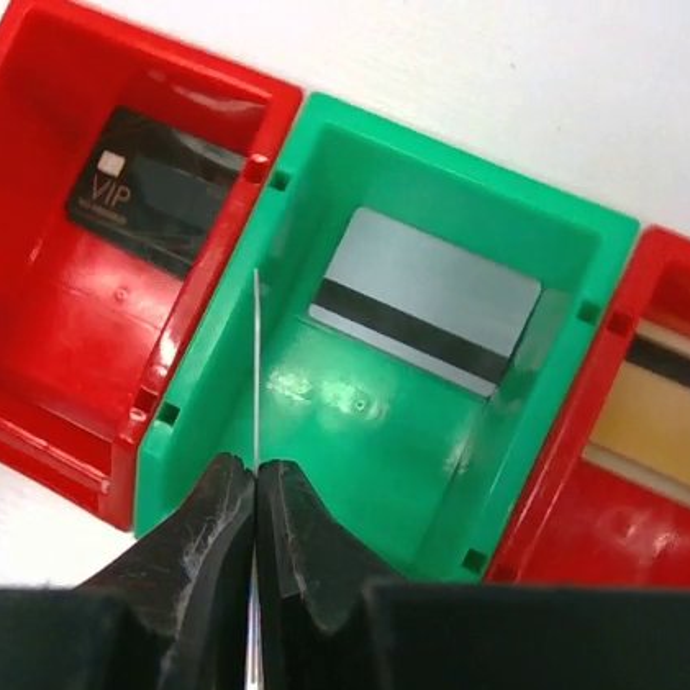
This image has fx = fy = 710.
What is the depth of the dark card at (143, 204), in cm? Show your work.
Actual span ≈ 5.7 cm
Opposite edges: (123, 246), (180, 131)
Span in the image = √((180 - 123)² + (246 - 131)²) = 128 px
Distance = focal length × actual span / span in the image = 710 × 5.7 / 128 = 31.6 cm
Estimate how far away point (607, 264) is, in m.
0.225
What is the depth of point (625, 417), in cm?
27.8
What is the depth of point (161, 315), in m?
0.321
